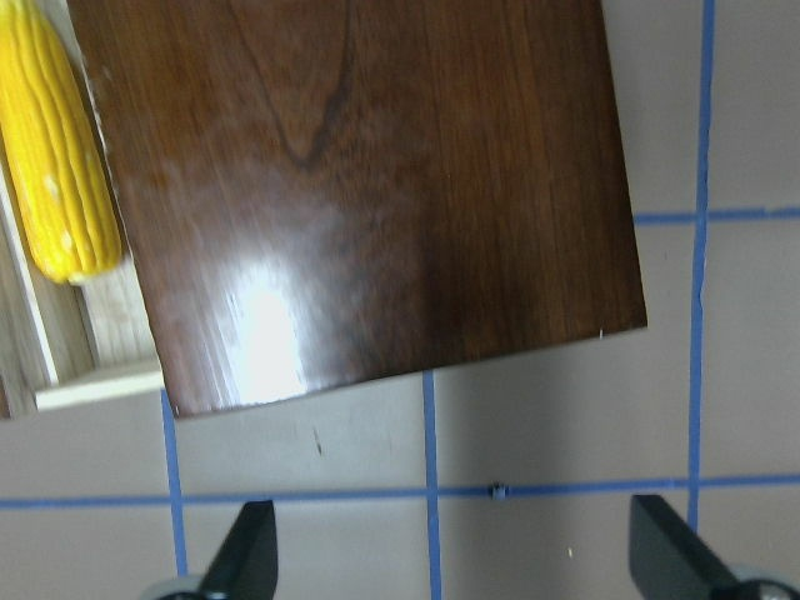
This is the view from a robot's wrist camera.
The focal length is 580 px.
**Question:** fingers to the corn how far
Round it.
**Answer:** ~32 centimeters.

